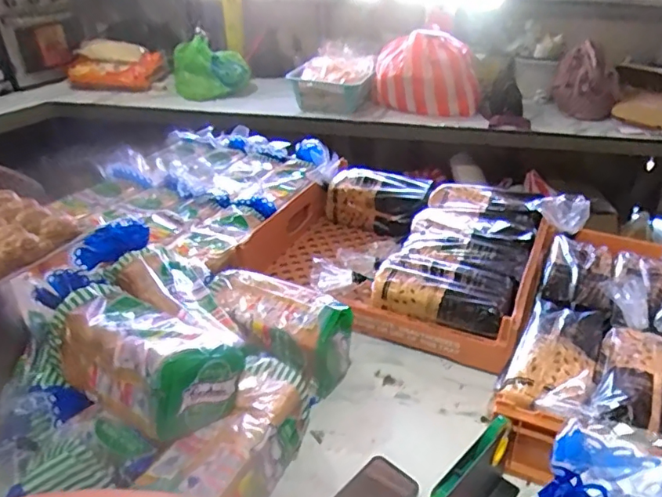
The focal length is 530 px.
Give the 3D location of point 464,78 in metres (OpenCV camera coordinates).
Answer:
(0.565, -0.714, 2.191)

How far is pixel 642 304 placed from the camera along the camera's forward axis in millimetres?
846

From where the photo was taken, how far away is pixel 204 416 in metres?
0.693

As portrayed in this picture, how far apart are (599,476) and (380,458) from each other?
0.486 metres

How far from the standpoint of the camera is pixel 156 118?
2356mm

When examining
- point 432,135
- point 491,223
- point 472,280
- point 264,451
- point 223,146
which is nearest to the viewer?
point 264,451

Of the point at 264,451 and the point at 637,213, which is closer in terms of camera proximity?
the point at 264,451

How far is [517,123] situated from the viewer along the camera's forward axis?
7.591ft

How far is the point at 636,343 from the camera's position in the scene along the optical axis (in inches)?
30.45

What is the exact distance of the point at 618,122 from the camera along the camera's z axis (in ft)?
6.437

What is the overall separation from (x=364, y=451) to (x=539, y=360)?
0.938ft

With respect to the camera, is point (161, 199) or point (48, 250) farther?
point (161, 199)

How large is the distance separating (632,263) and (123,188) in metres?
1.110

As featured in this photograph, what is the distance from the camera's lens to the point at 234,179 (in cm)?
129.7

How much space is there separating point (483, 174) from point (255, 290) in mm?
1717

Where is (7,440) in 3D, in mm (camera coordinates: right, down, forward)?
(-425, 253, 732)

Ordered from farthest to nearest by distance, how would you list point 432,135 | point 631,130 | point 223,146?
point 432,135 > point 631,130 > point 223,146

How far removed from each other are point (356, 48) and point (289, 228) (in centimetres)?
197.6

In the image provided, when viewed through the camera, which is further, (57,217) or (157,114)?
(157,114)

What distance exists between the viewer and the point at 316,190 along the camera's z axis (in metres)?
1.222

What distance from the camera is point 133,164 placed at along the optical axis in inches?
55.02

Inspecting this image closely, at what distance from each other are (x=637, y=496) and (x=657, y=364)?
1.681ft

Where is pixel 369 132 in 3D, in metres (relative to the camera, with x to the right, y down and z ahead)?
(0.166, -0.496, 2.248)
